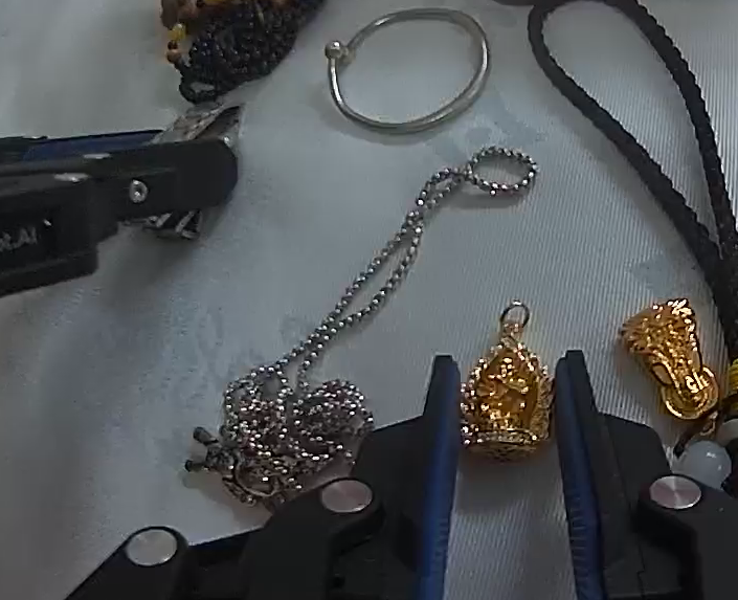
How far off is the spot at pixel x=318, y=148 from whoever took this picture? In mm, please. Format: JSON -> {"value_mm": 174}
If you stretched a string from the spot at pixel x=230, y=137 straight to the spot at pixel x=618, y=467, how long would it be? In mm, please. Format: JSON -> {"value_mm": 148}
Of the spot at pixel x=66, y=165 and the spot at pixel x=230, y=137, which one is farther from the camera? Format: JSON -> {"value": "spot at pixel x=230, y=137"}
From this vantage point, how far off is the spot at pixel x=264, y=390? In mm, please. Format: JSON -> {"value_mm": 150}
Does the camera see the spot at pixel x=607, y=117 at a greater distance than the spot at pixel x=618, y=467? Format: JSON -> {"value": true}
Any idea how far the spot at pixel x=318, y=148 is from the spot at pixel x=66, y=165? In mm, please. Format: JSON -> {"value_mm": 72}
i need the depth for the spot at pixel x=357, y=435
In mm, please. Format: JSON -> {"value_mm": 136}
